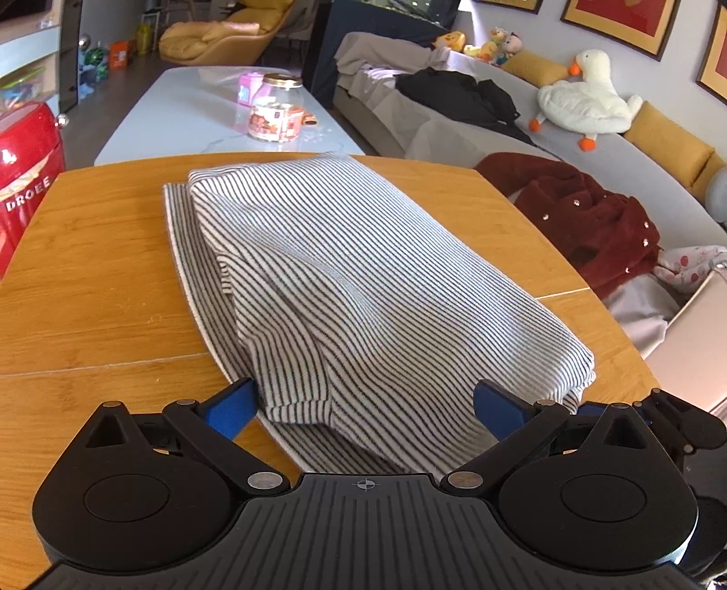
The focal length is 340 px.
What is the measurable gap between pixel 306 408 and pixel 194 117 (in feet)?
2.79

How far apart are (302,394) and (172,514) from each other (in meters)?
0.09

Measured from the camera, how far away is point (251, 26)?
158.8 cm

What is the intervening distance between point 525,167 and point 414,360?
0.92 m

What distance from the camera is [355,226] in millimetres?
217

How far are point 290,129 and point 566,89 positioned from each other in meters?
1.39

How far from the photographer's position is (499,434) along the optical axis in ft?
0.36

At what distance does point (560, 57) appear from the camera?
4.290 ft

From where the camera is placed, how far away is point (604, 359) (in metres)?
0.27

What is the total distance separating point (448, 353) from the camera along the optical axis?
0.17 metres

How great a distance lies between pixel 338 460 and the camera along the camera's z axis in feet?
0.43

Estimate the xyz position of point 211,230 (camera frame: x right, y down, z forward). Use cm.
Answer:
(-8.7, -3.9, 17.7)

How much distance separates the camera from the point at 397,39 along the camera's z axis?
1.92 m

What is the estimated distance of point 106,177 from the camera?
26.0cm

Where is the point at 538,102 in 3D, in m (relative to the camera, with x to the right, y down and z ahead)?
(0.835, -0.951, 1.277)

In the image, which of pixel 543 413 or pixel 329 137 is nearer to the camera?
pixel 543 413

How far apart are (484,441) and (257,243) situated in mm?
152

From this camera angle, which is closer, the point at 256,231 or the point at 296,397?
the point at 296,397

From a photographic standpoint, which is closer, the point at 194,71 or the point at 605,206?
the point at 605,206

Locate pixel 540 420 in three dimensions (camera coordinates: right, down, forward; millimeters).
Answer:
(50, 34, 84)

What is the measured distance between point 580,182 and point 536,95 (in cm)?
90.2

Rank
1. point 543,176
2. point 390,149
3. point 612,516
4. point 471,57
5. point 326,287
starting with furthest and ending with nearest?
point 471,57
point 390,149
point 543,176
point 326,287
point 612,516

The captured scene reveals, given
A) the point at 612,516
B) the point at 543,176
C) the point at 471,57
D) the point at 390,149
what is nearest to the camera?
the point at 612,516
